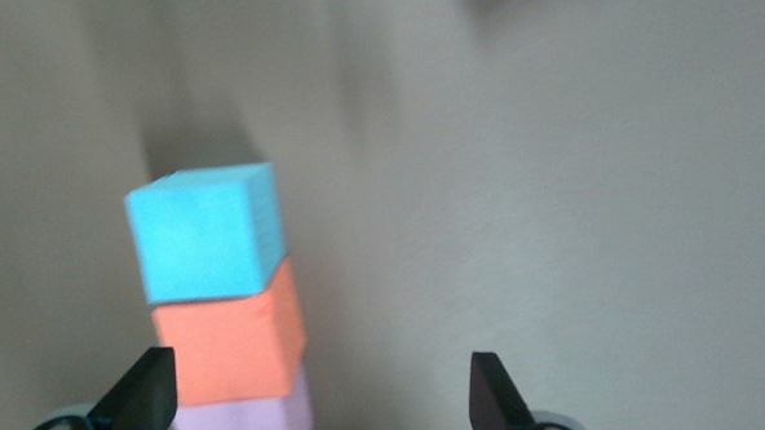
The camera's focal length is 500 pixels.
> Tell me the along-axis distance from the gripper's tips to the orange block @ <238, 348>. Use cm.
9.9 cm.
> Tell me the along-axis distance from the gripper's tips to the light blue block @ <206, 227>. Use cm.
8.9 cm.
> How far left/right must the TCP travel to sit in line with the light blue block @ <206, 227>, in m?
Left: 0.065 m.
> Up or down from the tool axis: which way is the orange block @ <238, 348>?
Down.
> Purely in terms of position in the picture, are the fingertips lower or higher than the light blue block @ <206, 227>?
Lower.
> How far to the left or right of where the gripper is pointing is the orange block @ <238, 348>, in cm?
Left: 5.2 cm.
